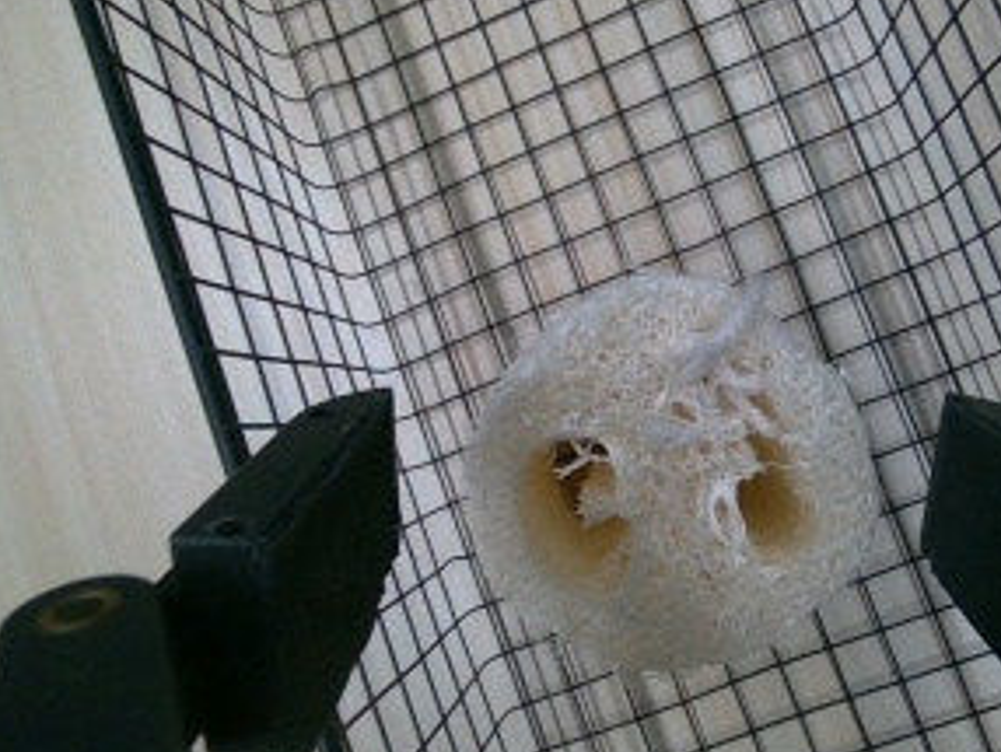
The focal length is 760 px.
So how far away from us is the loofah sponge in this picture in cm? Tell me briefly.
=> The loofah sponge has a depth from the camera of 11.3 centimeters.
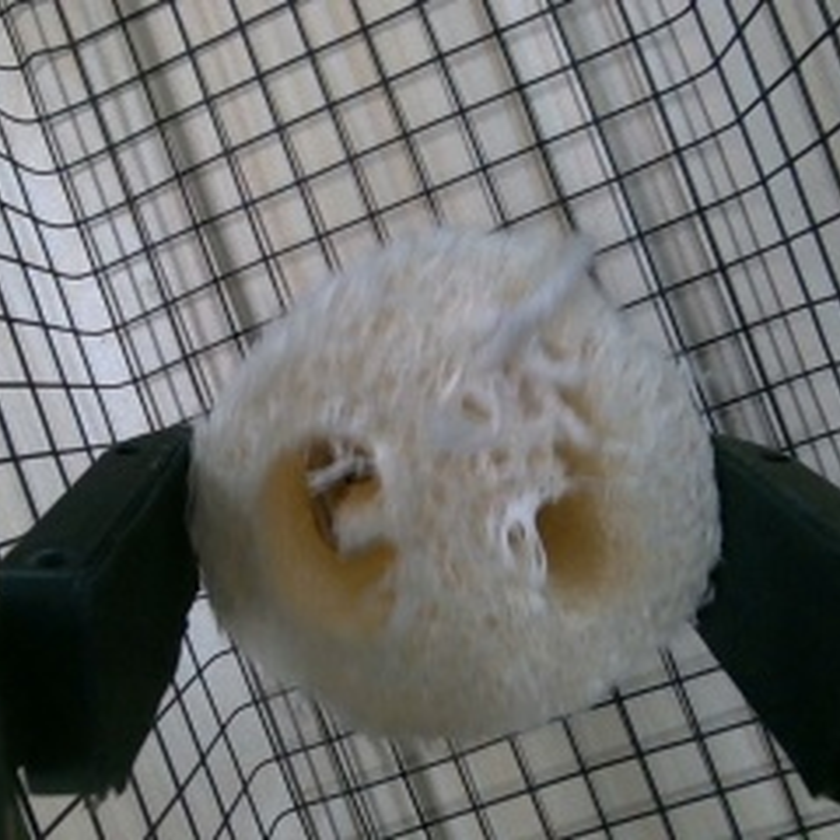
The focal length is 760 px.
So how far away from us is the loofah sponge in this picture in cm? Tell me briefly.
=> The loofah sponge has a depth from the camera of 8.0 centimeters.
